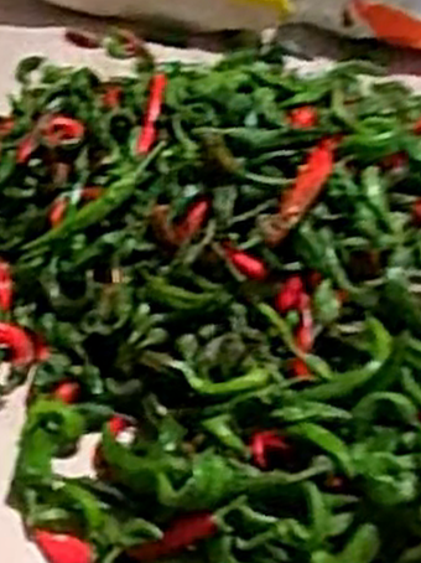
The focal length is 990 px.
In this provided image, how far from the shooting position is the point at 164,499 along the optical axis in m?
0.758

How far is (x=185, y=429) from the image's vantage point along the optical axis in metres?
0.849

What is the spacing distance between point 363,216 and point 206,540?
0.331 m

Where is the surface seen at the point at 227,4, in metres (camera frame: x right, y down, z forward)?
(0.028, -0.454, 1.611)

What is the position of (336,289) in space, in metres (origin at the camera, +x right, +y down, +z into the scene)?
(0.109, 0.006, 0.891)

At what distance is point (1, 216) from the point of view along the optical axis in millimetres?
1054

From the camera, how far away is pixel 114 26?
162.9 centimetres

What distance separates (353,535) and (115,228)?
39.1cm

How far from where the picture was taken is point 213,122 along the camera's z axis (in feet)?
3.263

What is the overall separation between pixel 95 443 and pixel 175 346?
0.109 meters

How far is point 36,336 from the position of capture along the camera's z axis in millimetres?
948

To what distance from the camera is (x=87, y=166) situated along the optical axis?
1.034 m

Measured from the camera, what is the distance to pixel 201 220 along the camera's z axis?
92.2 centimetres

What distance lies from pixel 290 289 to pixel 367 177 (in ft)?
0.468

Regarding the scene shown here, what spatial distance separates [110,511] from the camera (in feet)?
2.590

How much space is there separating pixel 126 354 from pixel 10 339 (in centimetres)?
12.5

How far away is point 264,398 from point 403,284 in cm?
15.4

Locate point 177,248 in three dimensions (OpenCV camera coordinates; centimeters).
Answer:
(-3.1, -3.1, 92.9)
